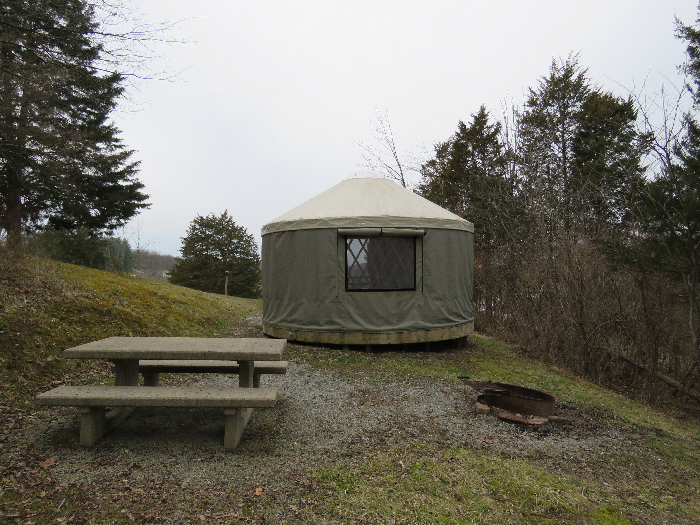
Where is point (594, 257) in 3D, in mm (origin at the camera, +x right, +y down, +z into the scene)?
(3315, -69, 5215)

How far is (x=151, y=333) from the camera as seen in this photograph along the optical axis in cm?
496

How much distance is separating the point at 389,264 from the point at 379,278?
23cm

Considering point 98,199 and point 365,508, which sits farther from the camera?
point 98,199

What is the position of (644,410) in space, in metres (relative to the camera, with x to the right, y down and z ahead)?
(2.78, 1.41, 3.65)

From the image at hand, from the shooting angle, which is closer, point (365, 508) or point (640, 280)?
point (365, 508)

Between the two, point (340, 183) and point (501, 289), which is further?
point (501, 289)

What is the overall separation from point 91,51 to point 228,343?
2737mm

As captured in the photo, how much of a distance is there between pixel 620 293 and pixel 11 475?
616 centimetres

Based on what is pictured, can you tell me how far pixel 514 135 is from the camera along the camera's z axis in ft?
27.1

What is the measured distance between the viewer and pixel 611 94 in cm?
1163

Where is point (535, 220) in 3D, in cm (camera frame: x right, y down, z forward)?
(360, -81, 748)

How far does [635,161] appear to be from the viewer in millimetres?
4762

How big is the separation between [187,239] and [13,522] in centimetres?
1889

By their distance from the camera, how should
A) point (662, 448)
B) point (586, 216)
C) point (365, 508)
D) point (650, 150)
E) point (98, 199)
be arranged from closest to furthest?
point (365, 508) → point (662, 448) → point (650, 150) → point (586, 216) → point (98, 199)

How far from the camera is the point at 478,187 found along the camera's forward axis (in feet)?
38.6

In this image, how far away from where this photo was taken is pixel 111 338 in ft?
8.36

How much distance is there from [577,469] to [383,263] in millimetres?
3260

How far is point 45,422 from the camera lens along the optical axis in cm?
243

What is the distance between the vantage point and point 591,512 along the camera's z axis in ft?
5.61

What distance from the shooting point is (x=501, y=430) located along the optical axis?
2.60 metres

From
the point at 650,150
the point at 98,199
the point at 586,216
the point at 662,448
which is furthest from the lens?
the point at 98,199

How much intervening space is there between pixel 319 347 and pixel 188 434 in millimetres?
2782
